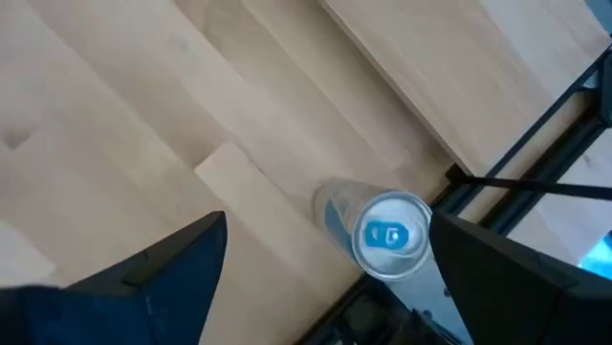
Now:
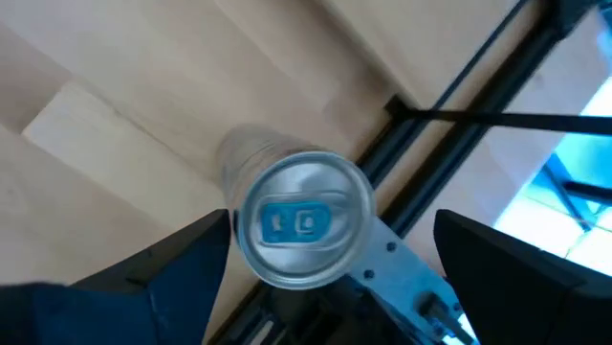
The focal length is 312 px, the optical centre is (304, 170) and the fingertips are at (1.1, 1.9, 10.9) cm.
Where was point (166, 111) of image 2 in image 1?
[283, 162]
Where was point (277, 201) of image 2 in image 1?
[377, 220]
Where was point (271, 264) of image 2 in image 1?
[369, 263]
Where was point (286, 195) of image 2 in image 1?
[383, 217]
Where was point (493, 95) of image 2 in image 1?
[546, 169]
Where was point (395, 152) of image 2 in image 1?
[455, 208]
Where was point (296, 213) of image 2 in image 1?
[387, 229]
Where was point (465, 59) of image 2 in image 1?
[515, 138]
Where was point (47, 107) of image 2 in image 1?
[212, 154]
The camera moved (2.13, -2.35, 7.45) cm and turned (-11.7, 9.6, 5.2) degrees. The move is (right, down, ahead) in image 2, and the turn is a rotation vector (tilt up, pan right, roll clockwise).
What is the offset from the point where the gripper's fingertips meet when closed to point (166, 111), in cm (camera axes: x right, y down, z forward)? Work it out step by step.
Match in image 1: (283, 162)
Lens distortion: small
Without the rotation = (283, 162) rotated by (11.7, -9.6, -5.2) degrees = (224, 100)
Shift in x = 224 - 166 = 58 px
Pixels from centre = 224 - 304 = -80 px
Depth = (focal length * move right - pixels from centre * move ahead) / shift = (312 * 2.13 - (-80) * 7.45) / 58 = (664.56 - (-596)) / 58 = 1260.56 / 58 = 21.7 cm
Right of the camera = (x - centre x) * depth / focal length = (166 - 304) * 21.7 / 312 = -9.6 cm
Down from the camera = (y - centre y) * depth / focal length = (111 - 170) * 21.7 / 312 = -4.1 cm
Offset = (right, down, depth) - fingertips = (-9.6, -4.1, 21.7) - (1.1, 1.9, 10.9) = (-10.7, -6.0, 10.8) cm
Between the fingers? no
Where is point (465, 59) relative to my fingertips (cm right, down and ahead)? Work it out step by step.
Match in image 1: (515, 138)
Lens distortion: small
Without the rotation = (515, 138) rotated by (11.7, -9.6, -5.2) degrees = (447, 61)
Shift in x = 447 - 465 = -18 px
Pixels from centre = 447 - 304 = 143 px
Depth = (focal length * move right - pixels from centre * move ahead) / shift = (312 * 2.13 - 143 * 7.45) / (-18) = (664.56 - 1065.35) / (-18) = -400.79 / (-18) = 22.3 cm
Right of the camera = (x - centre x) * depth / focal length = (465 - 304) * 22.3 / 312 = 11.5 cm
Down from the camera = (y - centre y) * depth / focal length = (59 - 170) * 22.3 / 312 = -7.9 cm
Offset = (right, down, depth) - fingertips = (11.5, -7.9, 22.3) - (1.1, 1.9, 10.9) = (10.4, -9.8, 11.4) cm
Between the fingers? no
